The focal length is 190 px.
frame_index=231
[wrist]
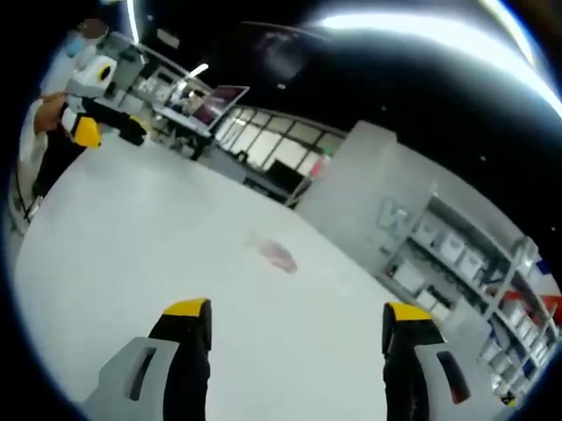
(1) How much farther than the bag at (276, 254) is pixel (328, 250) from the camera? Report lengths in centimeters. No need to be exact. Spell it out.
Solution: forty-four centimetres
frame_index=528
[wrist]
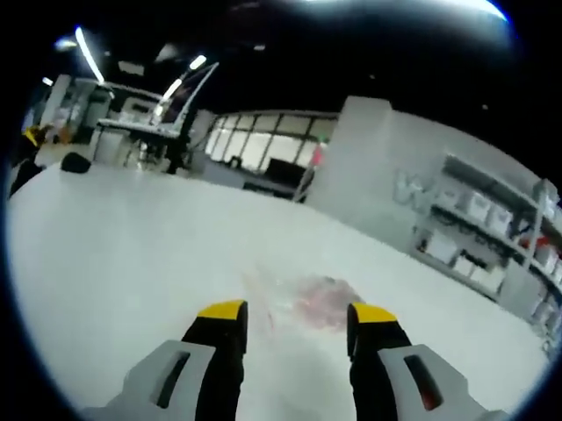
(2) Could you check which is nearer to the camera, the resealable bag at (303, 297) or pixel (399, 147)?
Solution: the resealable bag at (303, 297)
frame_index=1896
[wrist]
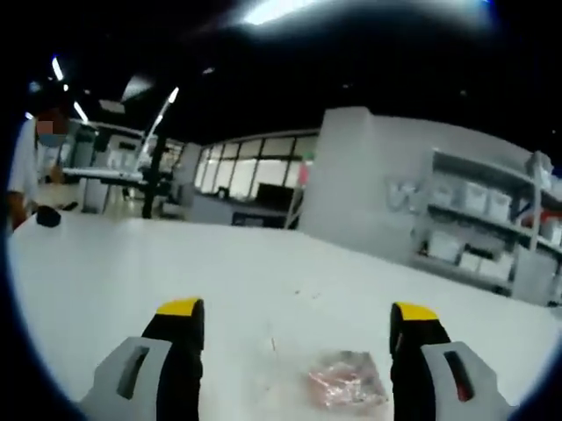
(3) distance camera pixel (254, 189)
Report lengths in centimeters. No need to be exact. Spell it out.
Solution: four hundred thirty-one centimetres
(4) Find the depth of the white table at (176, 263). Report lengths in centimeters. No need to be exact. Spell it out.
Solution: twenty-eight centimetres
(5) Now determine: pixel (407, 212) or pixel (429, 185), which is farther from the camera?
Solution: pixel (407, 212)
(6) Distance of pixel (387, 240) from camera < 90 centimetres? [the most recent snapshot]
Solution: no
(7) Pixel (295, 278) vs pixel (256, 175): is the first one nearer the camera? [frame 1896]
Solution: yes
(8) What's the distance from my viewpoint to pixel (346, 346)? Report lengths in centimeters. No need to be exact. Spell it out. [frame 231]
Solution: twenty-four centimetres
